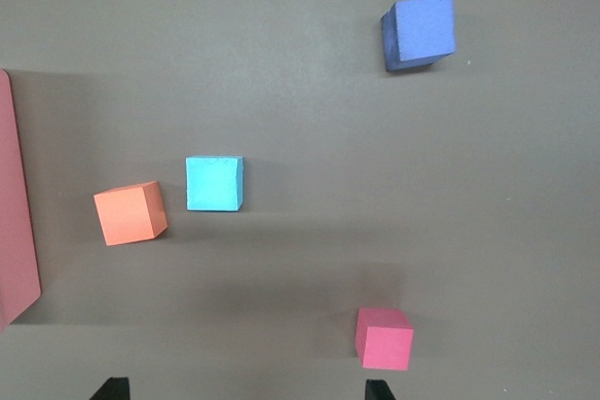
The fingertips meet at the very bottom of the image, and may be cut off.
Query: how much do we shift the wrist sideways to center the fingers on the block at [418, 25]
(Unit: mm) Answer in JSON. Use signs: + is right.
Result: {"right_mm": 160}
Query: You're looking through the wrist camera. How would you move to aim straight at the small sky-blue matte cube at [215, 177]? (Unit: mm) Answer in JSON. Count right and up as positive.
Result: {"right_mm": -57, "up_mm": 105}
Query: Along the approach axis only, how far from the fingertips to the block at [418, 25]? (Unit: mm) Answer in JSON.
Result: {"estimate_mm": 272}
Query: What's the image-vertical offset of the block at [418, 25] from the gripper's line in the wrist camera? (Unit: mm) Answer in JSON. Count up as positive.
Result: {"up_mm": 261}
